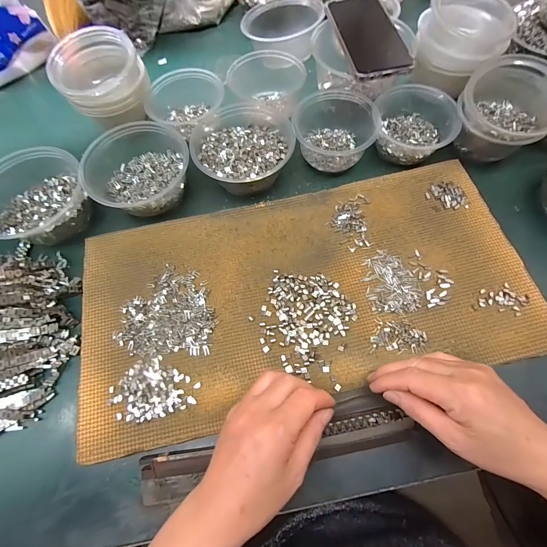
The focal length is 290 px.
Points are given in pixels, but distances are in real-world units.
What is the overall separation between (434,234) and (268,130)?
0.267 metres

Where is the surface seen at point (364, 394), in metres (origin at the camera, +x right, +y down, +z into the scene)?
(0.095, 0.127, 0.299)

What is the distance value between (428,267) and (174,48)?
59.9 centimetres

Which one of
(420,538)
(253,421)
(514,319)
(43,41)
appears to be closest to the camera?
(253,421)

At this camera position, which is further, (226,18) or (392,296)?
(226,18)

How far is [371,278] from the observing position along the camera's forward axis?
13.65 inches

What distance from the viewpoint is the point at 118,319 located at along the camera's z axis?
337mm

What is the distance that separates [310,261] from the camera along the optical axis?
36.1 centimetres

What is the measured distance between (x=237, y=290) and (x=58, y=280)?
0.230m

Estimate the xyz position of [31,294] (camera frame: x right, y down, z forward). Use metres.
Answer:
(-0.281, 0.024, 0.333)

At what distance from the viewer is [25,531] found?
0.275 meters

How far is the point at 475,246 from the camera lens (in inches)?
14.06

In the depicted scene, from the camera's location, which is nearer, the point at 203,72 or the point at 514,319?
the point at 514,319

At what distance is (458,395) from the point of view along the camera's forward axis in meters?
0.220

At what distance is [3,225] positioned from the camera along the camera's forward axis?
362 mm

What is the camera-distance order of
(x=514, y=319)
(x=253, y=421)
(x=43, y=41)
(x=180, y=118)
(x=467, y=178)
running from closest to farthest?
1. (x=253, y=421)
2. (x=514, y=319)
3. (x=467, y=178)
4. (x=180, y=118)
5. (x=43, y=41)

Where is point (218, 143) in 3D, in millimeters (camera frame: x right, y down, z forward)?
(-75, -178, 392)

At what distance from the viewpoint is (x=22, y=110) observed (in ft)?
1.722

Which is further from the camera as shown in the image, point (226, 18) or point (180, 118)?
point (226, 18)

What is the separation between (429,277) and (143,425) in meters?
0.358

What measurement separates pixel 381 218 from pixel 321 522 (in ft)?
1.159

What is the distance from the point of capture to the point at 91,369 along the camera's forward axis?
1.046ft

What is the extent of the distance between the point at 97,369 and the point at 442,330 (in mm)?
386
